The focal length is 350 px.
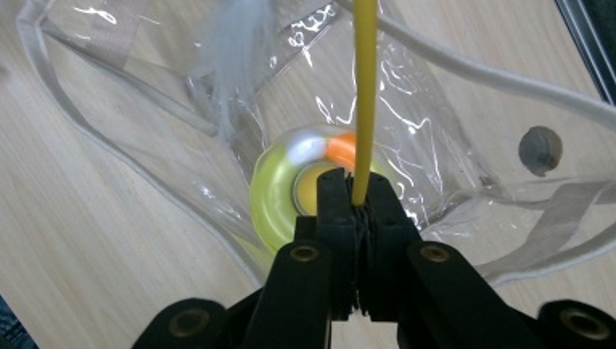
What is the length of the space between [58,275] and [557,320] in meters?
0.387

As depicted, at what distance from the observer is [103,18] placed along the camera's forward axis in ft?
1.044

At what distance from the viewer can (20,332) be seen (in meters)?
0.350

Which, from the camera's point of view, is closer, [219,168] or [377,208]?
[377,208]

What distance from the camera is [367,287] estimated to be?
0.268 ft

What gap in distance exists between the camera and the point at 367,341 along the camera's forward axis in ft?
1.133

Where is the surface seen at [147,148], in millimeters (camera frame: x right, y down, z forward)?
(-147, -24, 325)

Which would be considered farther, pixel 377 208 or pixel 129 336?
pixel 129 336

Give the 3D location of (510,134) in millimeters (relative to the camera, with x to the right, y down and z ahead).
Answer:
(204, -41, 344)

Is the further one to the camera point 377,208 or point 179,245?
point 179,245

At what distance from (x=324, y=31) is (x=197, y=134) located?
0.152 meters

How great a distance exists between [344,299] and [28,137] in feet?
1.167

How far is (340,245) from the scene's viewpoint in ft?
0.268

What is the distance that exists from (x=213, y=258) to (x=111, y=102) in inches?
6.68

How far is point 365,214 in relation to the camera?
90 millimetres

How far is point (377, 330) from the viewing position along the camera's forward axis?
34.5cm

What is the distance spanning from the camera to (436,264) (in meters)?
0.068

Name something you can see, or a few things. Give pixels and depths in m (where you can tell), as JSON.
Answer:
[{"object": "feather", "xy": [240, 32], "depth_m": 0.322}, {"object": "orange ball", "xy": [344, 150]}, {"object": "bag", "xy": [142, 119], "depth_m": 0.323}, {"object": "thin yellow wand", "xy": [362, 81]}]
